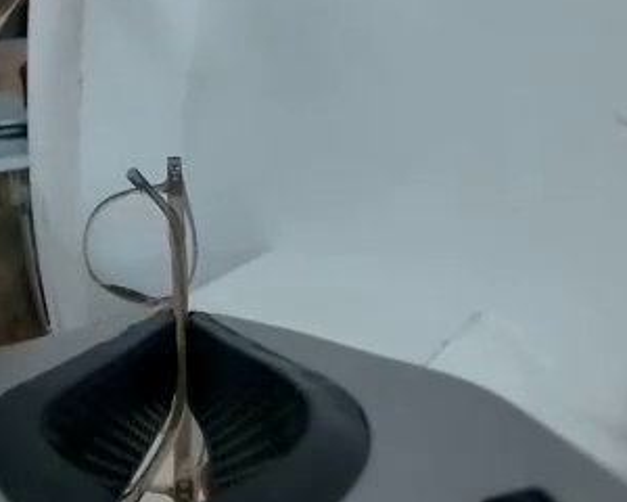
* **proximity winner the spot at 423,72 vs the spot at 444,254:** The spot at 423,72.
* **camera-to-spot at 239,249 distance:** 52 centimeters.
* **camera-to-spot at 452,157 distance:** 32 centimeters.
